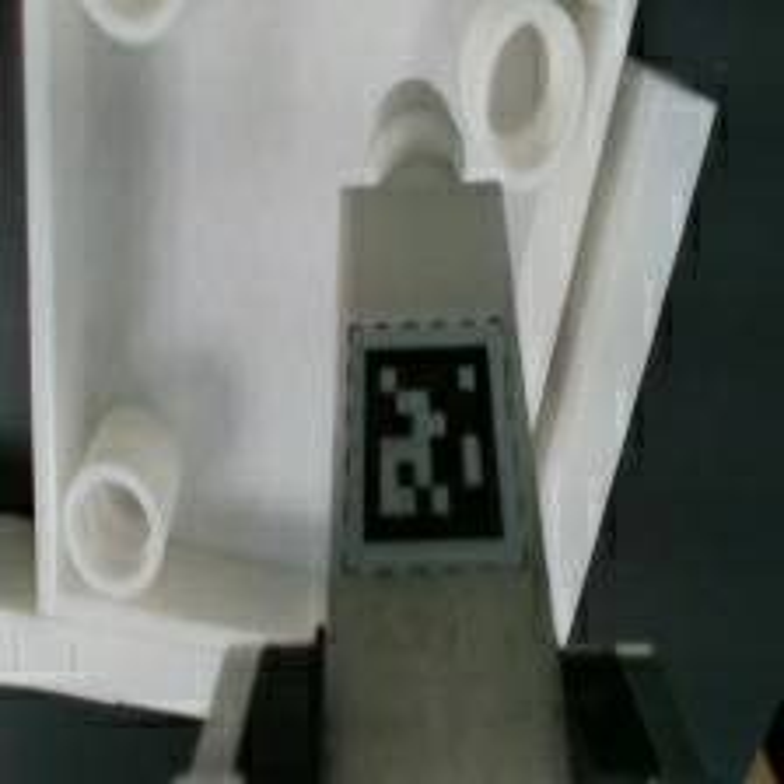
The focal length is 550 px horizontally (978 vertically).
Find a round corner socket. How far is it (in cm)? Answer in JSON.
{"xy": [526, 152], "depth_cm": 18.6}
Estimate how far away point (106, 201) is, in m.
0.188
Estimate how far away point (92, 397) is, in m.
0.208
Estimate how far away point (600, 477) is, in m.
0.201
